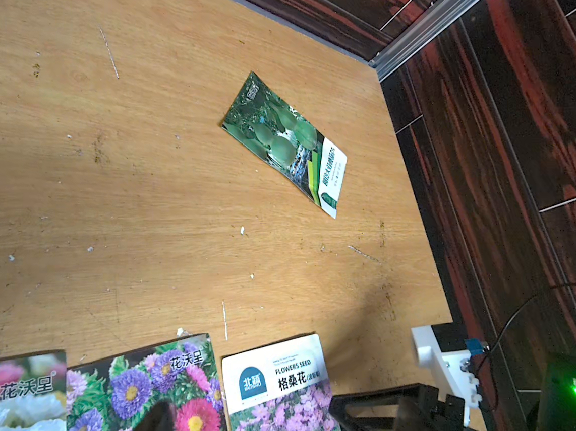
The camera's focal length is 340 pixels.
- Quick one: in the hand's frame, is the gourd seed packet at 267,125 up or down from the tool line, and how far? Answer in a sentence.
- In the gripper frame, the vertical correction needed to align with the gourd seed packet at 267,125 is 0.003 m up.
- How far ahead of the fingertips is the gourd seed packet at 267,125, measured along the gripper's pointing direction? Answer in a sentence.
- In the pointing direction, the distance still to close between the jaws and the gourd seed packet at 267,125 is 0.357 m.
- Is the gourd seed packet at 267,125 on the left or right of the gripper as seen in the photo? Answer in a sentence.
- In the photo, the gourd seed packet at 267,125 is found to the left of the gripper.
